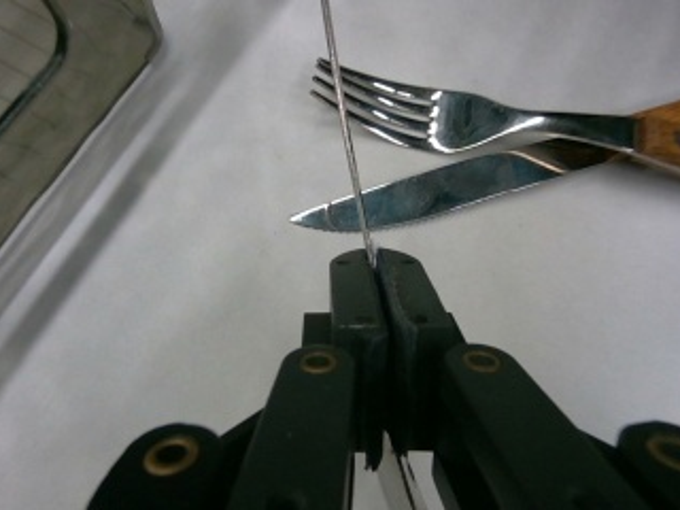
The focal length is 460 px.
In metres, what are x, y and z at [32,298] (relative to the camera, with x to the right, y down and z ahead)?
(-0.090, 0.013, 0.132)

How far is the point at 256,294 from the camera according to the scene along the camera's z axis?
13.9 cm

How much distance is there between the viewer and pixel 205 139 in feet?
0.49

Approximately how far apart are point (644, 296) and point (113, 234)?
6.66 inches

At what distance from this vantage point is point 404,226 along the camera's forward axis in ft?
0.49

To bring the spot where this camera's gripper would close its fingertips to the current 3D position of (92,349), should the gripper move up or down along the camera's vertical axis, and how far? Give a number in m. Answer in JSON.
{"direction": "down", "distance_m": 0.020}

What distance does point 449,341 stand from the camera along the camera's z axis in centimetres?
7.7

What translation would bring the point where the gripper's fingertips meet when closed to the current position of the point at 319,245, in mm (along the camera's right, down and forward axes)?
(-14, -11, 31)

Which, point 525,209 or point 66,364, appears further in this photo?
point 525,209

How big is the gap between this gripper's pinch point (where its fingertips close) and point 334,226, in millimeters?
37

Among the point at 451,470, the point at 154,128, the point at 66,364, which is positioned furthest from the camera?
the point at 154,128

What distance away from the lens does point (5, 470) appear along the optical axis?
0.12 metres

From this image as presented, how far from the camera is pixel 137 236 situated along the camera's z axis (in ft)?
0.46

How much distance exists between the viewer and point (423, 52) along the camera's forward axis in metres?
0.17

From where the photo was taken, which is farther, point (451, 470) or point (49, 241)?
point (49, 241)

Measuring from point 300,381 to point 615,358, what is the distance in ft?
0.40

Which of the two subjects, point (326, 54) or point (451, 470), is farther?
point (326, 54)

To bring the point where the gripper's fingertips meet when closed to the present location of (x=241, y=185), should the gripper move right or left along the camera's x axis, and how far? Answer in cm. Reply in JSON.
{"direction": "left", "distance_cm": 4.0}

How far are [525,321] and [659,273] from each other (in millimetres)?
50

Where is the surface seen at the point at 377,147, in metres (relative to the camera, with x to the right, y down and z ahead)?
(0.012, -0.036, 0.155)

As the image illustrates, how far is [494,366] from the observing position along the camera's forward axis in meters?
0.07

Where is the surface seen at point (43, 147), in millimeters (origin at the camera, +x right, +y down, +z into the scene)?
(-83, -30, 128)

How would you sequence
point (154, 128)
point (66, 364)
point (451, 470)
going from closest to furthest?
point (451, 470)
point (66, 364)
point (154, 128)

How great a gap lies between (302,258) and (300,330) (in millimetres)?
22

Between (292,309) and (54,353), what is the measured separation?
6.9 centimetres

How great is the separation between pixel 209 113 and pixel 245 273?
0.06 m

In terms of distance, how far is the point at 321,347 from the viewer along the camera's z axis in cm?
7.4
